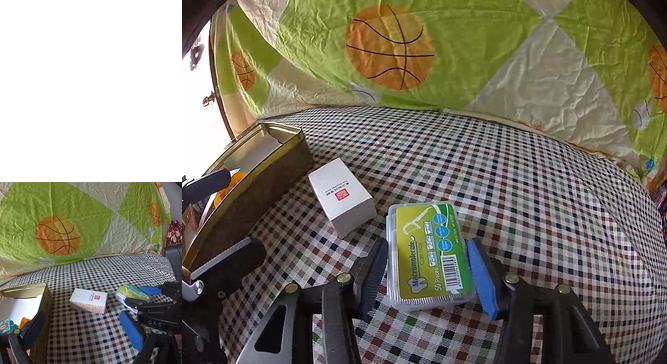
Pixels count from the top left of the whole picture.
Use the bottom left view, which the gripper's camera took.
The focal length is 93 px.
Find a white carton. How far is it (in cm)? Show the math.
Pixel: (89, 301)
Edge pixels: (70, 298), (106, 303)
Apparent span = sqrt((106 - 70)**2 + (303 - 298)**2) = 36 px
Physical span ~ 7.4 cm
Depth = focal length * physical span / apparent span = 93 * 7.4 / 36 = 19.1 cm
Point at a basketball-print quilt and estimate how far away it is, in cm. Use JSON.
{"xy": [57, 235], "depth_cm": 27.6}
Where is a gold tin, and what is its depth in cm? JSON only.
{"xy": [45, 288], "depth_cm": 18.7}
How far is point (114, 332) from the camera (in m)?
0.15
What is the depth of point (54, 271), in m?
0.34
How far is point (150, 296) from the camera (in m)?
0.17
